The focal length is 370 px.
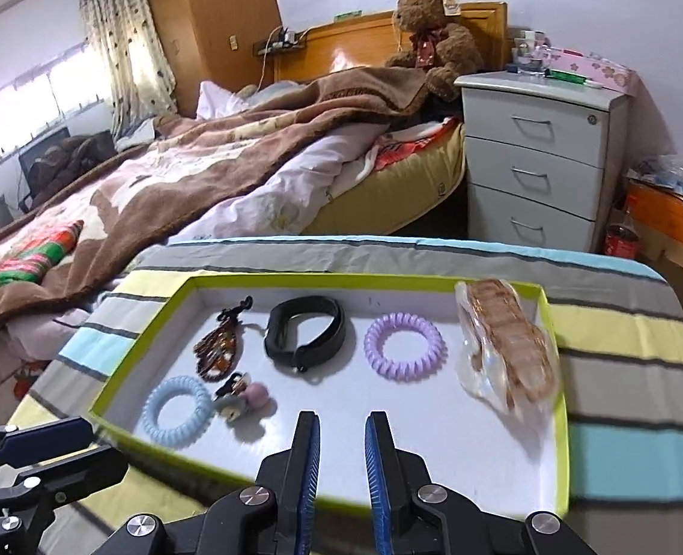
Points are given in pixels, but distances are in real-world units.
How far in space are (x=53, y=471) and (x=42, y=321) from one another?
0.53 meters

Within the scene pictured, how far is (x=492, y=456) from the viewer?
163 mm

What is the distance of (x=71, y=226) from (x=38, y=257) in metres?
0.13

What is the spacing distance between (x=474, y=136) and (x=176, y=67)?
212.7cm

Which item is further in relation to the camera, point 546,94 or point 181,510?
point 546,94

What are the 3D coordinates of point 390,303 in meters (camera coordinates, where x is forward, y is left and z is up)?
(0.257, -0.034, -0.018)

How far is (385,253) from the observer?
329 millimetres

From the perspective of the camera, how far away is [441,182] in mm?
944

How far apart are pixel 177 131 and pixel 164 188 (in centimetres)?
116.4

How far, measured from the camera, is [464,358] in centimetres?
21.1

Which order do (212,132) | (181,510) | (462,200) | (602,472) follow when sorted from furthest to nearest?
(212,132) > (462,200) > (181,510) > (602,472)

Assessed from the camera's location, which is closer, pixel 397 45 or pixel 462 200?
pixel 462 200

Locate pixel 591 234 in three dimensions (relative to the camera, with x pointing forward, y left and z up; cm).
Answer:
(76.0, -61.1, 12.8)

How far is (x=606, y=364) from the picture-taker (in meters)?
0.19

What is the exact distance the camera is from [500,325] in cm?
17.4

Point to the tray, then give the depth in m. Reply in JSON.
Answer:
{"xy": [558, 421], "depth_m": 0.144}

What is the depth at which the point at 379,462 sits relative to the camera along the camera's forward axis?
87mm

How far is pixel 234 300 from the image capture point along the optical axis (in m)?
0.30
